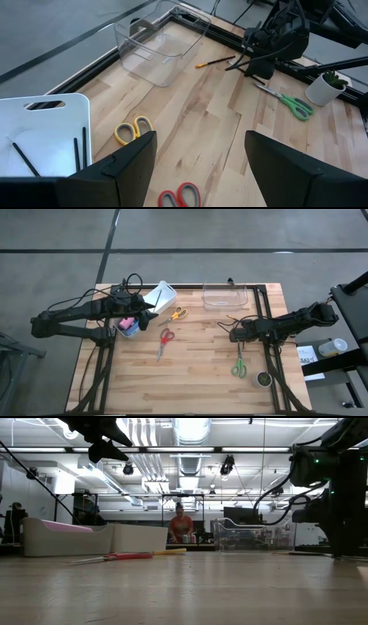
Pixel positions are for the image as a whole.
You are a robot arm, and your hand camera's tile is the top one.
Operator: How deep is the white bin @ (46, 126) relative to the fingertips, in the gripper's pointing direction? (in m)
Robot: 0.211 meters
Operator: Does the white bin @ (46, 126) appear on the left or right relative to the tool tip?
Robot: Left
